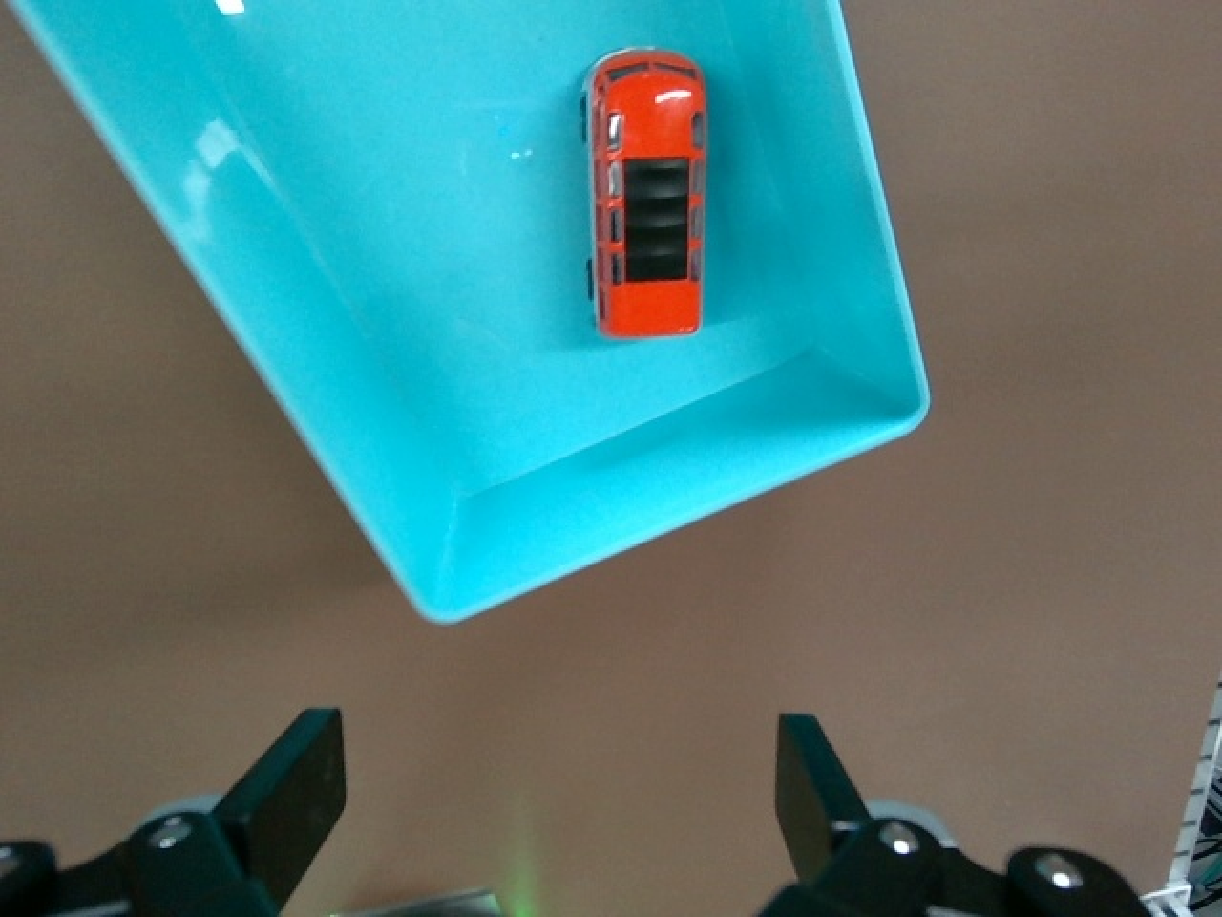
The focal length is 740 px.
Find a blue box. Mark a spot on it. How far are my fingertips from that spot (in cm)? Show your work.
Where the fingertips would meet: at (566, 730), depth: about 16.4 cm
Blue box: at (358, 167), depth: about 34.0 cm
Forward = object depth - fingertip depth = 34.0 - 16.4 = 17.6 cm
Right of the fingertips: about -10.8 cm
Down from the fingertips: about -19.6 cm
Straight-line distance = sqrt(forward^2 + right^2 + down^2) = sqrt(17.6^2 + (-10.8)^2 + (-19.6)^2) = 28.5 cm
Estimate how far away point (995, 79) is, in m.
0.359
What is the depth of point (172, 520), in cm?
40.0
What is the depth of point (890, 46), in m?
0.348
